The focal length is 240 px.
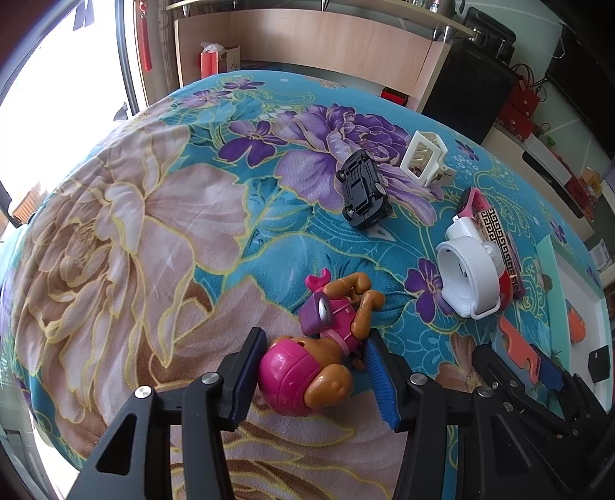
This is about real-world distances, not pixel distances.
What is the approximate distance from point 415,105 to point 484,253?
1.004 m

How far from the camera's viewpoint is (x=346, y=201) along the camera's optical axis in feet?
0.563

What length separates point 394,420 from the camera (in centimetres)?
6.2

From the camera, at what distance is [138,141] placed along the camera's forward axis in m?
0.165

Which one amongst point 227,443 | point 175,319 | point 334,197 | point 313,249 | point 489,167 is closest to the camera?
point 227,443

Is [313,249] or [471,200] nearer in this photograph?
[313,249]

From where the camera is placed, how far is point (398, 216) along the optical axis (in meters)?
0.178

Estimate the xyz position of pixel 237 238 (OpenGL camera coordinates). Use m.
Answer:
(-0.048, 0.021, -0.144)

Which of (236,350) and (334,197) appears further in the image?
(334,197)

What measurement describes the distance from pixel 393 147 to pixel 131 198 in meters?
0.269

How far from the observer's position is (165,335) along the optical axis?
11.1 cm

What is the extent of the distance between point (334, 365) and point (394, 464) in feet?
0.260

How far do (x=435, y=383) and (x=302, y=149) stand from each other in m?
0.209

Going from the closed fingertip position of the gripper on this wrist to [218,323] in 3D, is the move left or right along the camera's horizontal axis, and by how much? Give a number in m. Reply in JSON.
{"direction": "left", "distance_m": 0.051}

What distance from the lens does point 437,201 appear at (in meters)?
0.199

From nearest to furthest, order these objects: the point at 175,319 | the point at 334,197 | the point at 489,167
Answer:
1. the point at 175,319
2. the point at 334,197
3. the point at 489,167

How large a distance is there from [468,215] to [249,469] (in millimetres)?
256

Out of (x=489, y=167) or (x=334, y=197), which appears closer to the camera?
(x=334, y=197)

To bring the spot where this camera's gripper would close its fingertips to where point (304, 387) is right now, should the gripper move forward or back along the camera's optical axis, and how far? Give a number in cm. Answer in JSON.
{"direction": "back", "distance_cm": 4.8}

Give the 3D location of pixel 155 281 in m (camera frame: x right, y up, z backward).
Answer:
(-0.097, -0.006, -0.123)

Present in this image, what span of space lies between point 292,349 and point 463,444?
0.075 metres

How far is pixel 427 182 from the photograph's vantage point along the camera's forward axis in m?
0.183

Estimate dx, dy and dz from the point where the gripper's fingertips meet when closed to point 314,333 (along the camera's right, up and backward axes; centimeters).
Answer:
(0.1, 0.5, 1.8)

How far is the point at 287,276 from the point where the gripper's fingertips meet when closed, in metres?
0.035

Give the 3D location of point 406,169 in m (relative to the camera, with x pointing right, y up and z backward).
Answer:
(0.095, 0.104, -0.210)

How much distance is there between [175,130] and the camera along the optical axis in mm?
177

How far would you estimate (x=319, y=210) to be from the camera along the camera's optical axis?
16.5 centimetres
